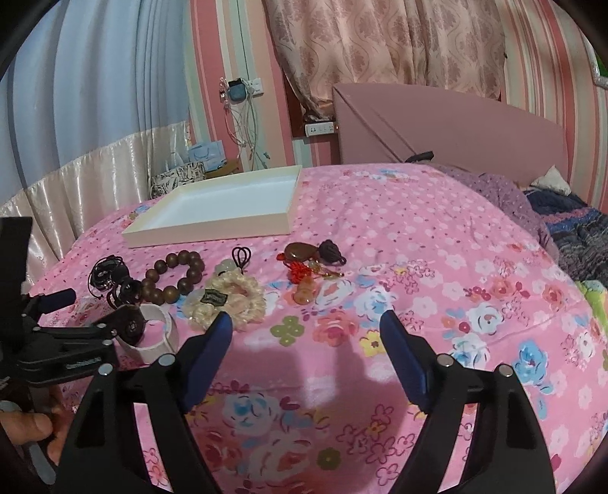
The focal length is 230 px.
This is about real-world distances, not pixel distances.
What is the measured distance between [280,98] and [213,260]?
1.052 meters

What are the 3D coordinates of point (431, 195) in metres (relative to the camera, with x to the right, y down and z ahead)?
(0.225, -0.096, 0.366)

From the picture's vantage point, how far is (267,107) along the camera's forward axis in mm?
1024

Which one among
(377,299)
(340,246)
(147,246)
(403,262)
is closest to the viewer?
(377,299)

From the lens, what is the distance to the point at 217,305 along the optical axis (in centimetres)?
20.2

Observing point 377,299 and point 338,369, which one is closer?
point 338,369

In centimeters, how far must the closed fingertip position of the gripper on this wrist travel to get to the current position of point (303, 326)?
6.3

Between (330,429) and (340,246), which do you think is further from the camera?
(340,246)

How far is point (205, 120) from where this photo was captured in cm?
105.3

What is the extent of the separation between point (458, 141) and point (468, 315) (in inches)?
47.89

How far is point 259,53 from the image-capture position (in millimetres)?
851

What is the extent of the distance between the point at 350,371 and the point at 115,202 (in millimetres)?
911

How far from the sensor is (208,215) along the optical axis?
41.3 centimetres

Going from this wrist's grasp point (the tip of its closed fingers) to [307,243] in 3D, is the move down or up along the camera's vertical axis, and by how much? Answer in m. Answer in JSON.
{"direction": "up", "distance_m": 0.043}

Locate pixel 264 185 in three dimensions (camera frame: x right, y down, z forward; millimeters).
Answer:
(-91, -144, 507)

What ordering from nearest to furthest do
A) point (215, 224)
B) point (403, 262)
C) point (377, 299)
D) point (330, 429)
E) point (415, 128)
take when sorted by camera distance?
point (330, 429) < point (377, 299) < point (403, 262) < point (215, 224) < point (415, 128)

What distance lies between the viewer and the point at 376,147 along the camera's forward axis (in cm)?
100.4

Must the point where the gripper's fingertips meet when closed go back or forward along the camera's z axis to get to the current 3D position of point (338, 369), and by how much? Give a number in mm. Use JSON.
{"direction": "forward", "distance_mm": 19}

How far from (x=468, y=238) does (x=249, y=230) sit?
0.296 meters

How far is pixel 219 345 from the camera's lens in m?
0.087

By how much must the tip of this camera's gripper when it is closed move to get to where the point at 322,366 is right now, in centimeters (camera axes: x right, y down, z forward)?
(1.1, 4.7, 2.3)

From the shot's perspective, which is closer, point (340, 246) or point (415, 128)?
point (340, 246)

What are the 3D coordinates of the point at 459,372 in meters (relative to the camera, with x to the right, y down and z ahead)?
(0.055, 0.044, 0.061)

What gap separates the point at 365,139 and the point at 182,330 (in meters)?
1.074

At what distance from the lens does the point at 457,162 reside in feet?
3.267

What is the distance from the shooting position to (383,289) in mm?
207

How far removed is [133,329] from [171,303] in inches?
2.28
